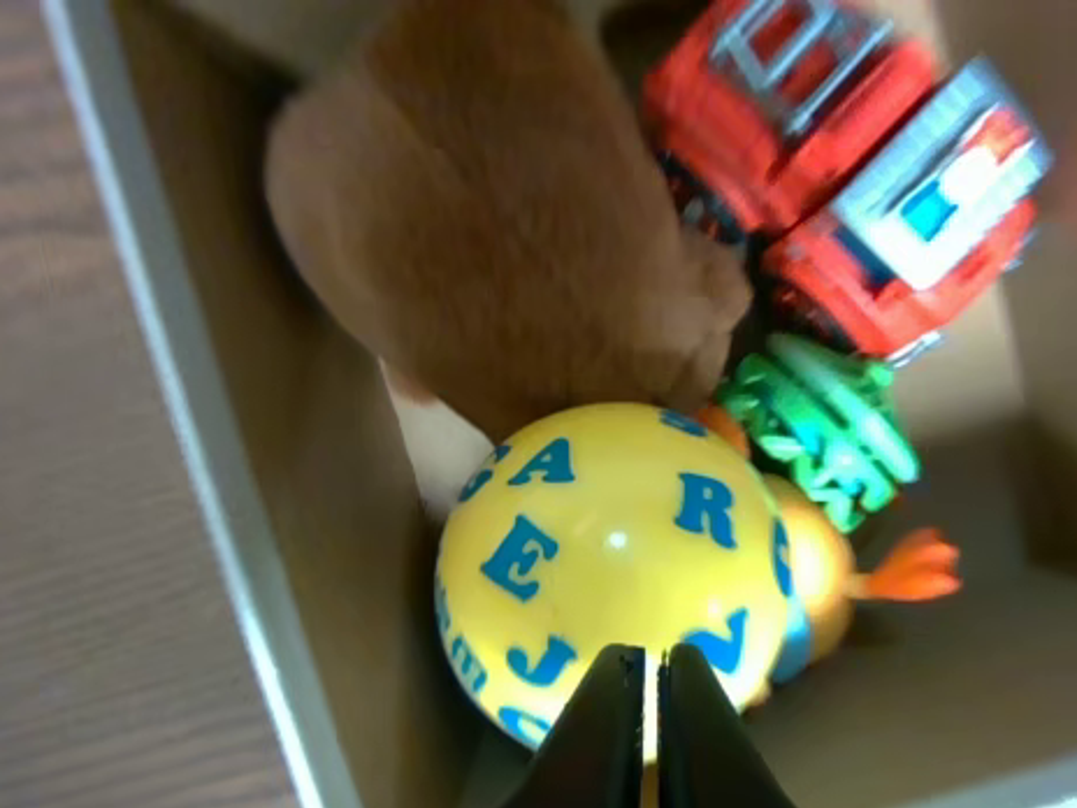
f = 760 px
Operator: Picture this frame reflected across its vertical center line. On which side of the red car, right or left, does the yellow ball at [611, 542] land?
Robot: Right.
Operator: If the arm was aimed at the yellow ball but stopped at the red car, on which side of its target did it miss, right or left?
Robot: Right.
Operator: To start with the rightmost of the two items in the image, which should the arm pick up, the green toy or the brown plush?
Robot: The green toy.
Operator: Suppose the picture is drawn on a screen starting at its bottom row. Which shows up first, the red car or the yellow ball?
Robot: The yellow ball.
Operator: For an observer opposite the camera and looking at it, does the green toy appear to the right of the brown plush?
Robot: No.
